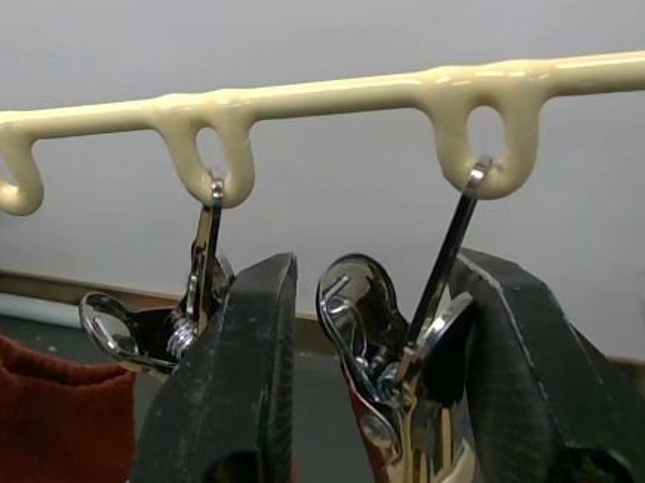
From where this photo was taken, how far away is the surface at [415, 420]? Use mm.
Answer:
94 mm
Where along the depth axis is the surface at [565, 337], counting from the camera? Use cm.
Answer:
7.1 cm
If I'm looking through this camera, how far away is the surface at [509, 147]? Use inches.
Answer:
3.5 in
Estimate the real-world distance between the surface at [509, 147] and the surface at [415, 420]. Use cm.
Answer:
4.6 cm
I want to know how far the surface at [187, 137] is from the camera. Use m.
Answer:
0.097 m
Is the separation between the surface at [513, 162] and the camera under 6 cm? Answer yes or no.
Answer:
no
